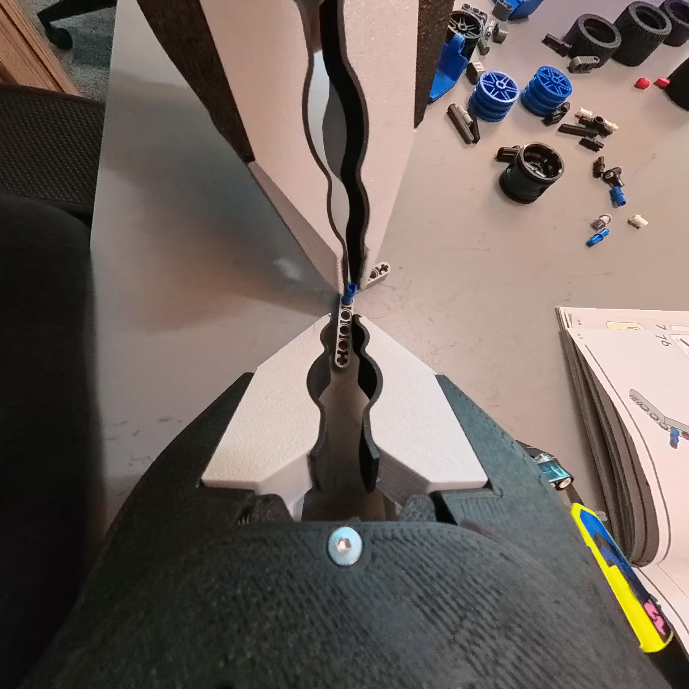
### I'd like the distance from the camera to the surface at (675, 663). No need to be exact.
13 cm

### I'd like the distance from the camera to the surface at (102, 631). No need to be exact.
4 cm

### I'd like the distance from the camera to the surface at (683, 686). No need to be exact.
13 cm

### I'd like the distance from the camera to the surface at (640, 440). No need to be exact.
14 cm

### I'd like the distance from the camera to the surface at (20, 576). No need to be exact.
9 cm

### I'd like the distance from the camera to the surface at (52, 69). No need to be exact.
57 cm

